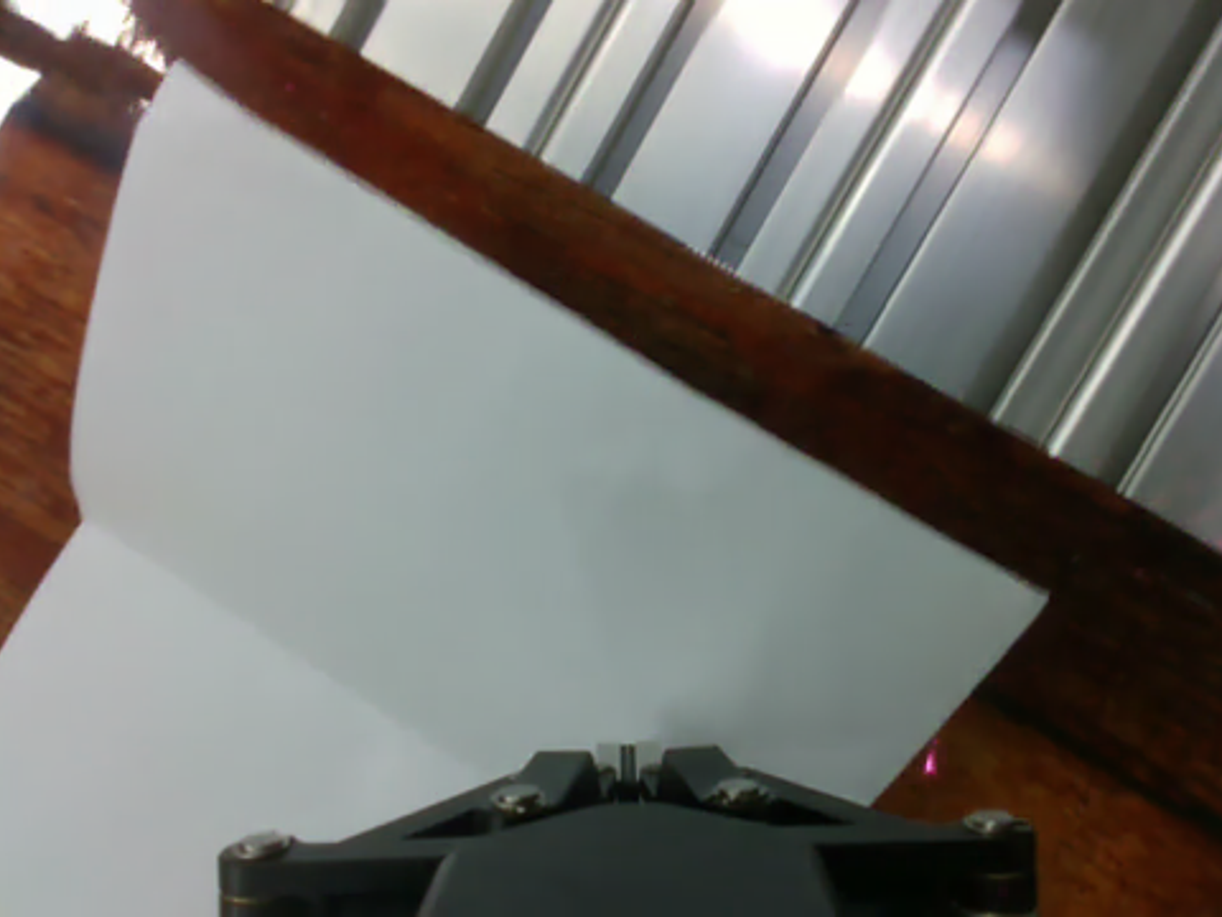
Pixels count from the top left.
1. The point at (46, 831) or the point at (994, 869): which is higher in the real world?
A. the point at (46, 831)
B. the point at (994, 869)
B
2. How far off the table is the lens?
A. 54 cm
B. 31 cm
B
